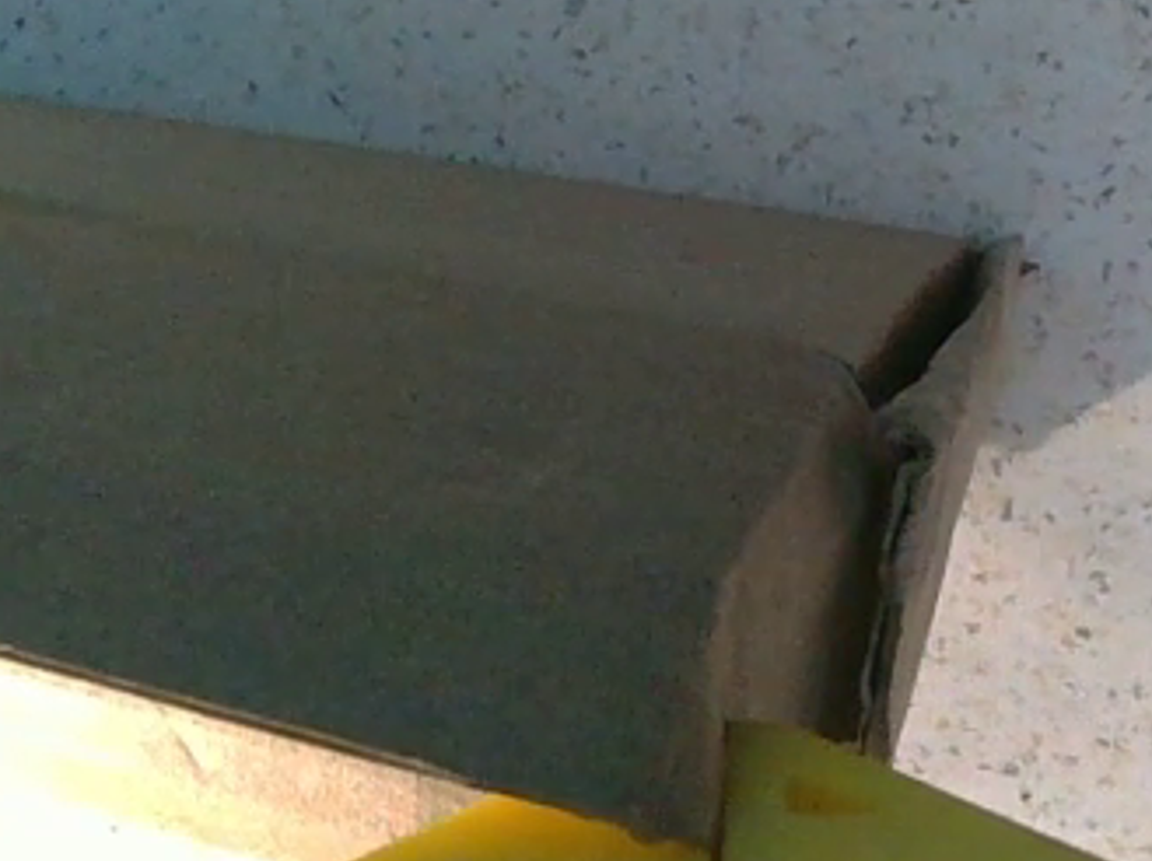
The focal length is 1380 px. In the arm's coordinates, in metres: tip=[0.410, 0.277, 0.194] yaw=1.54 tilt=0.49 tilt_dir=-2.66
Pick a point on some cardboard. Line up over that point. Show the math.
Cardboard: at (264, 495)
Going straight down, the gripper lands at: (951, 435)
Error right in the image: about -0.032 m
Error up in the image: about 0.020 m (measured in the arm's xy plane; from this camera angle, the point appears below the landing spot)
Image right, in the arm's axes = (cos(yaw), sin(yaw)) = (cos(1.54), sin(1.54)) = (0.031, 1.000)
Image up, in the arm's axes = (-sin(yaw), cos(yaw)) = (-1.000, 0.031)
Move = error right * image right + error up * image up = -0.032 * (0.031, 1.000) + 0.020 * (-1.000, 0.031) = (-0.021, -0.031) m
Target = tip + move = (0.410, 0.277) + (-0.021, -0.031) = (0.389, 0.246) m
Length of the move = sqrt((-0.021)^2 + (-0.031)^2) = 0.037 m
Already lined up (within 0.02 m)? 0.037 >= 0.02, so no
